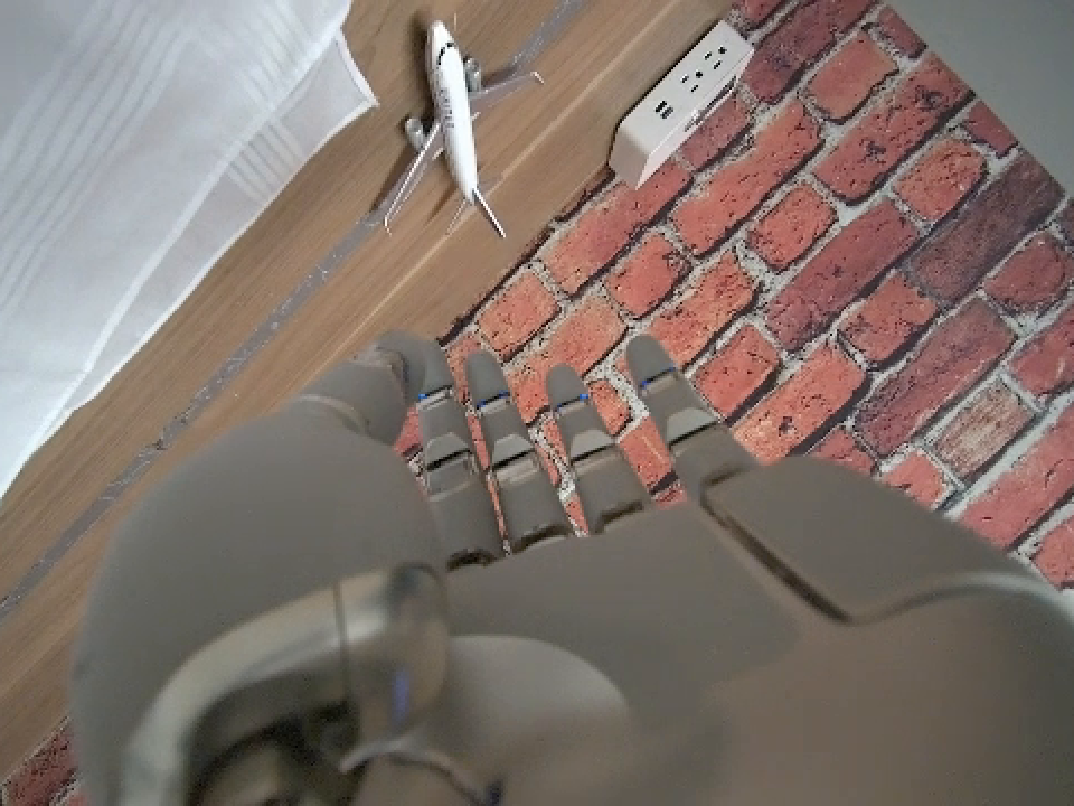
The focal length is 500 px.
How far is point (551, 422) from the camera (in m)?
0.565
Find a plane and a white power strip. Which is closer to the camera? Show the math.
Plane: at (464, 97), depth ≈ 25.3 cm
White power strip: at (672, 110), depth ≈ 49.1 cm
Comparison: 25.3 < 49.1
Closer: plane
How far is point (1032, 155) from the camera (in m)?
0.534
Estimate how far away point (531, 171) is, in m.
0.438
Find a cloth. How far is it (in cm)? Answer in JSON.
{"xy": [36, 148], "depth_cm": 15.3}
